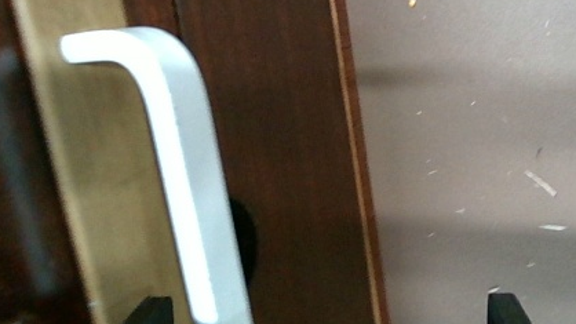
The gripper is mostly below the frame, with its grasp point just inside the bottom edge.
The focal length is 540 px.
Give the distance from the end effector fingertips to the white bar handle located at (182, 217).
Something like 62 mm.
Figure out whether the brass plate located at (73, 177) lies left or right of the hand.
Left, no doubt.
